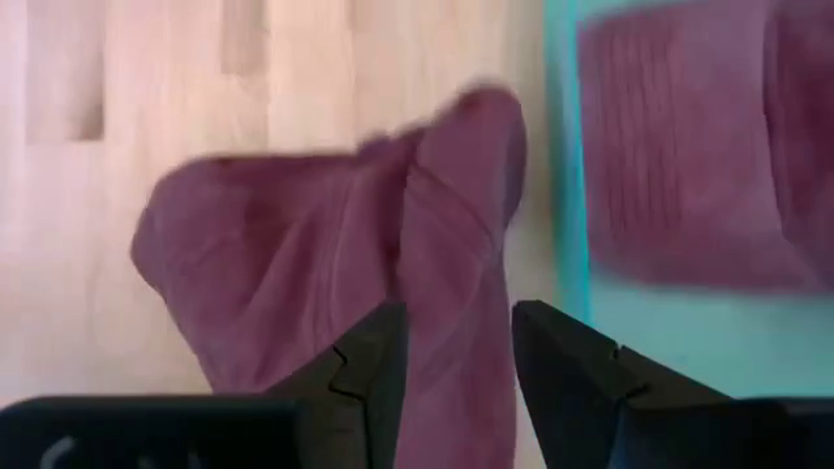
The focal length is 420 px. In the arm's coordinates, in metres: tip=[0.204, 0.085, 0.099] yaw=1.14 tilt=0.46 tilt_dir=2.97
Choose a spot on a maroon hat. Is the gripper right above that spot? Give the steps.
Maroon hat: at (282, 241)
Going straight down, the gripper lands at: (463, 298)
Gap right in the image ≈ -0.073 m
Gap up in the image ≈ 0.022 m
Image right, in the arm's axes = (cos(yaw), sin(yaw)) = (cos(1.14), sin(1.14)) = (0.418, 0.909)
Image up, in the arm's axes = (-sin(yaw), cos(yaw)) = (-0.909, 0.418)
Move = gap right × image right + gap up × image up = -0.073 × (0.418, 0.909) + 0.022 × (-0.909, 0.418) = (-0.051, -0.057) m
Target = tip + move = (0.204, 0.085) + (-0.051, -0.057) = (0.153, 0.028) m
Distance to move = √((-0.051)² + (-0.057)²) = 0.076 m
Lined up (within 0.02 m)? 0.076 ≥ 0.02, so no
